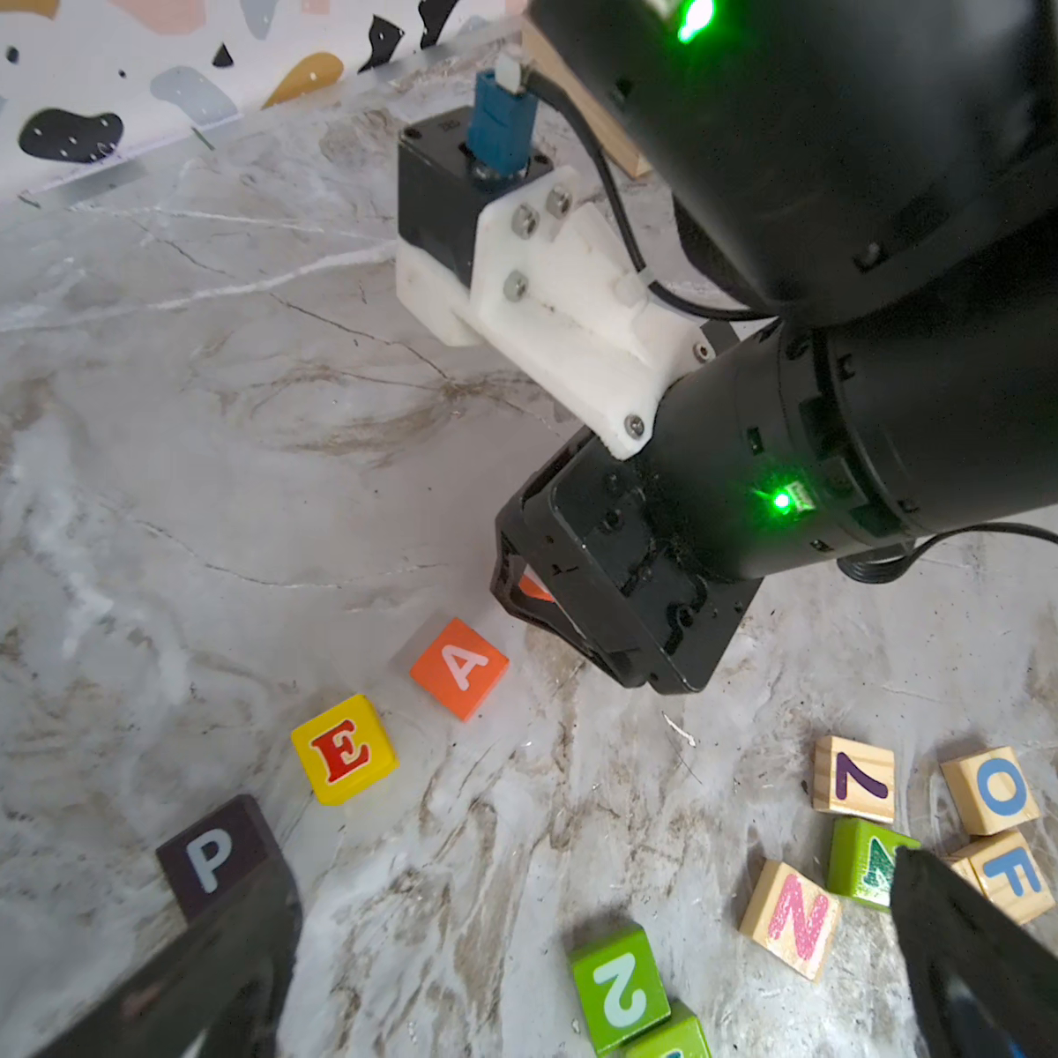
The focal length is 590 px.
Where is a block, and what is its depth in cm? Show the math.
Location: (621, 989)
Opposite edges: (581, 1003), (658, 976)
Size in the image = √((658 - 581)² + (1003 - 976)²) = 82 px
True size ≈ 2.9 cm
Distance = focal length · true size / size in the image = 590 · 2.9 / 82 = 20.9 cm
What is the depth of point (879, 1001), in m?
0.242
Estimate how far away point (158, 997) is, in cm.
6.6
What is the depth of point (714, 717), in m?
0.272
